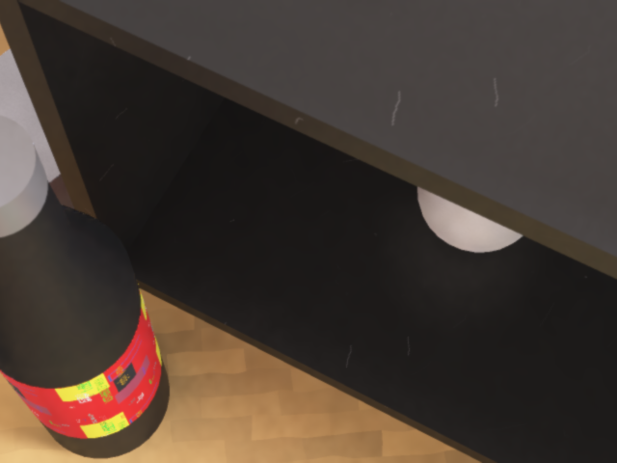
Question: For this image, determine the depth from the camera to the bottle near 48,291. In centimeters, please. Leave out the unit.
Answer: 34.3

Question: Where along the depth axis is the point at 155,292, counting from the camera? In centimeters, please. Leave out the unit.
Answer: 52.1

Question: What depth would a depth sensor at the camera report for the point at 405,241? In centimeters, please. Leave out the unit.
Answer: 52.8

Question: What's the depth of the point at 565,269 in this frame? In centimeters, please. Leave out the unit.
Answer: 52.5

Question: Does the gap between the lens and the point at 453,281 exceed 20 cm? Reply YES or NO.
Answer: YES.

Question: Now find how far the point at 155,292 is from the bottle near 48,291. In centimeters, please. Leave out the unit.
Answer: 17.9

